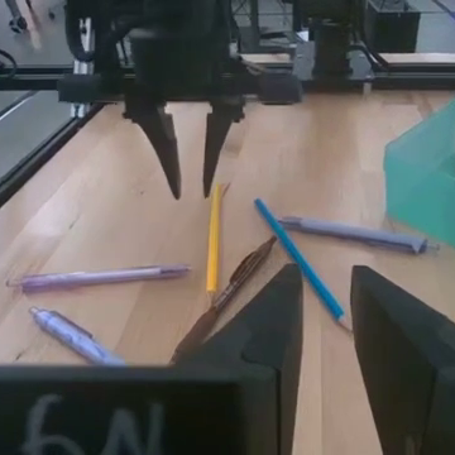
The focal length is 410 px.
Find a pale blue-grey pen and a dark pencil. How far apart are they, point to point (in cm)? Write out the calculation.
Pale blue-grey pen: at (403, 242), depth ≈ 35.3 cm
Dark pencil: at (252, 263), depth ≈ 34.5 cm
Offset in the image plane ≈ 13.0 cm
Depth offset = 35.3 - 34.5 = 0.8 cm
Straight-line distance = √(offset in the image plane² + depth offset²) = √(13.0² + 0.8²) = 13.0 cm
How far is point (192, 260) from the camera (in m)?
0.35
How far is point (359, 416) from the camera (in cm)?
24.2
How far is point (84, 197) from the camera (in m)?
0.43
